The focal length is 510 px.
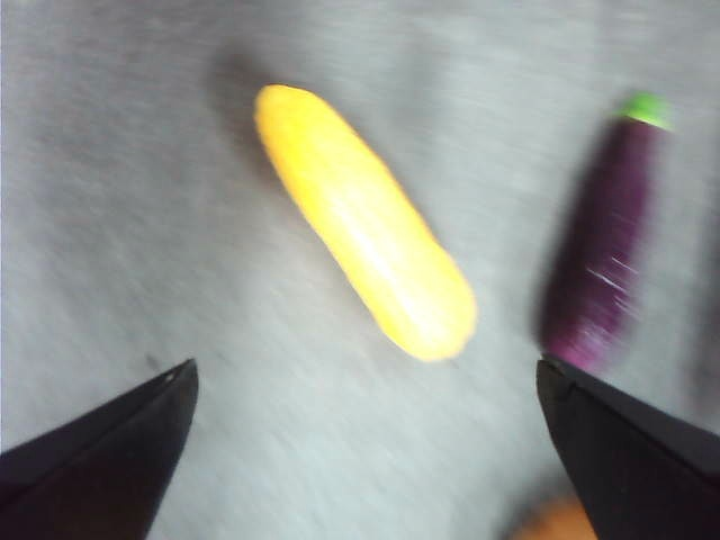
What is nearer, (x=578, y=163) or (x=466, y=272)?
(x=466, y=272)

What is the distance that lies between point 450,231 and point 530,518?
180 millimetres

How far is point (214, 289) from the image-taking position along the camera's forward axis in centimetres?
22.3

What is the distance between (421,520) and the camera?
27.5 cm

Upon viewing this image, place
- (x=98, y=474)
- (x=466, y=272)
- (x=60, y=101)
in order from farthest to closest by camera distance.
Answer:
(x=466, y=272) > (x=60, y=101) > (x=98, y=474)

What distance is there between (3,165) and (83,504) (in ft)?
0.511

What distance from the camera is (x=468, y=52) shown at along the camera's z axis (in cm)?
26.2

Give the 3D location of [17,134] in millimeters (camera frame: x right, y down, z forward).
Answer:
(-131, -51, 191)

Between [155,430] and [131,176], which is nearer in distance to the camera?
[155,430]

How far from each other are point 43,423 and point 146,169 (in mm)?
109

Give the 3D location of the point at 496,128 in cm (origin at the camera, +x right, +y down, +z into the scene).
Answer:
(6.8, -7.5, 27.2)

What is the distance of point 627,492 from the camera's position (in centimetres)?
9.7

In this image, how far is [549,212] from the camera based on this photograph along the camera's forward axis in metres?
0.291

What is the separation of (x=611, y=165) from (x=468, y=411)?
0.159 metres

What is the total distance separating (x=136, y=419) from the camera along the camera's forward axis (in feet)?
0.334

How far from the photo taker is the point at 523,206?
0.284 m

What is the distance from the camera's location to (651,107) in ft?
1.026

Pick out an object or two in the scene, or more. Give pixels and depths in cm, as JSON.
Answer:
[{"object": "corn", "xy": [362, 222], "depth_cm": 21.0}]
